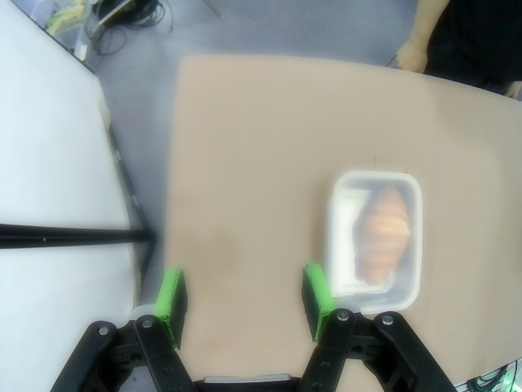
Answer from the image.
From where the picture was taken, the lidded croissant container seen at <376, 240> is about 42.3 cm away.
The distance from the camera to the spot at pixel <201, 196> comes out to 43.2 cm.
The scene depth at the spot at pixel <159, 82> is 145.3 cm.
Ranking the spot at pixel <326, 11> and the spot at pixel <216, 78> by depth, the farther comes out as the spot at pixel <326, 11>.
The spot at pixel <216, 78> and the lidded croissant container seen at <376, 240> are 36.0 cm apart.
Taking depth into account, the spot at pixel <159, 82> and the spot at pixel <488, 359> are 172.9 cm apart.
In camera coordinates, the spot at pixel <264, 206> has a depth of 42.9 cm.
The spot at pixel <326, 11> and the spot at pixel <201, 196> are 158.3 cm apart.
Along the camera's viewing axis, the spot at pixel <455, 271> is 41.6 cm out.
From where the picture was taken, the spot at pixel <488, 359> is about 39.5 cm away.
